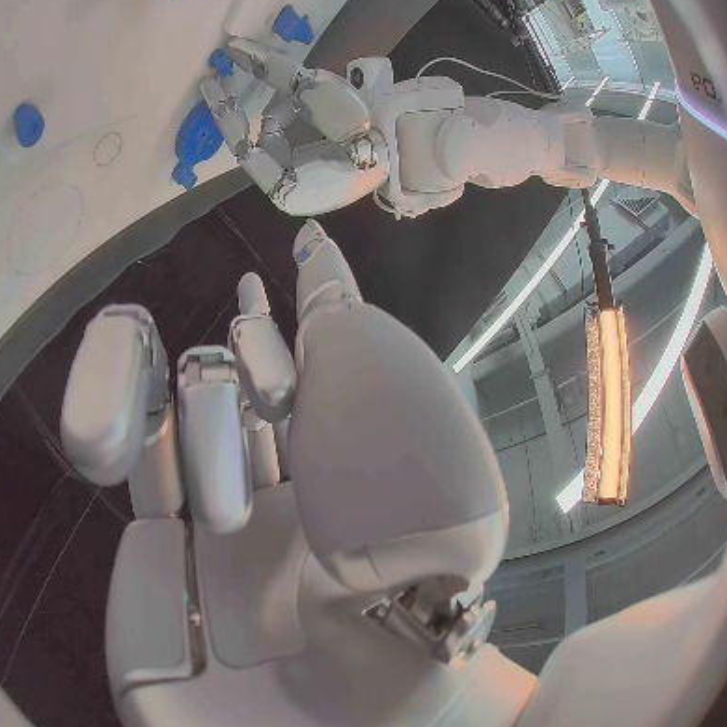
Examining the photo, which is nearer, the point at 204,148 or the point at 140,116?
the point at 140,116

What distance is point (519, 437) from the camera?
241.1cm

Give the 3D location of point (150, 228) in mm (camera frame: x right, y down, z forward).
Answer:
(-255, -127, 214)

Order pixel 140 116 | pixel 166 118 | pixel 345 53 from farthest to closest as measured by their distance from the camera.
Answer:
pixel 345 53 > pixel 166 118 > pixel 140 116

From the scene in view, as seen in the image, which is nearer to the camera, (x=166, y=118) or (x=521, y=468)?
(x=166, y=118)

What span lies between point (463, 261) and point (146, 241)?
104.8 centimetres

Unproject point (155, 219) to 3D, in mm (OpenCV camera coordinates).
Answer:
(-248, -136, 215)

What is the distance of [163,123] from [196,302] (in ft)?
2.491

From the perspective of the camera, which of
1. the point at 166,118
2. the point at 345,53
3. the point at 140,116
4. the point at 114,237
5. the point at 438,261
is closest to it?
the point at 140,116

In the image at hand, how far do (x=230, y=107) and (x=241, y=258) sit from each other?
0.816m

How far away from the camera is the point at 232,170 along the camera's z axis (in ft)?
1.005

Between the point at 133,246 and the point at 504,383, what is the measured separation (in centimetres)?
331.7

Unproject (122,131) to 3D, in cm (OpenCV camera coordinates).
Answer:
(-16.1, -12.5, 8.8)

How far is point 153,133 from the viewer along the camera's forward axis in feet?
0.384

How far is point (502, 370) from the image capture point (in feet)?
9.623

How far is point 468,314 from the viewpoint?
111.3 cm

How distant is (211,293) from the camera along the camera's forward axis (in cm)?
78.6

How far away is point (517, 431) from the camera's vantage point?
2464mm

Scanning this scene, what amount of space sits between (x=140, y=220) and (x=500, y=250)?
117.1 centimetres

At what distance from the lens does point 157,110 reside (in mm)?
105

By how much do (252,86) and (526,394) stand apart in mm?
3065

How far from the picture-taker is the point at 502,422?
2668 mm

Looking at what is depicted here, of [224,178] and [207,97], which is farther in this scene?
[224,178]
